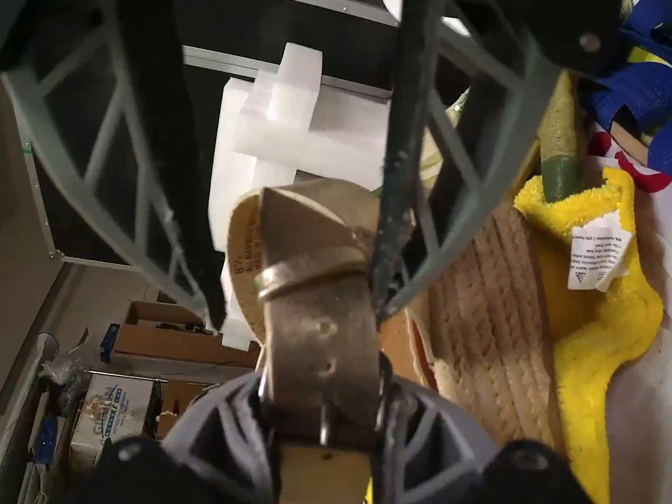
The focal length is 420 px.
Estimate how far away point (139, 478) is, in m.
0.07
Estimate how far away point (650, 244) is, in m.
0.15
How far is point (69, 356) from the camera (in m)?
2.23
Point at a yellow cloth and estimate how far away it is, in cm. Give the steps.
Pixel: (599, 329)
Endpoints: (553, 351), (658, 329)
Size in pixels = √((658 − 553)² + (351 − 329)²) = 107 px
True size ≈ 3.8 cm
Depth = focal length × true size ÷ size in pixels = 420 × 3.8 ÷ 107 = 14.9 cm
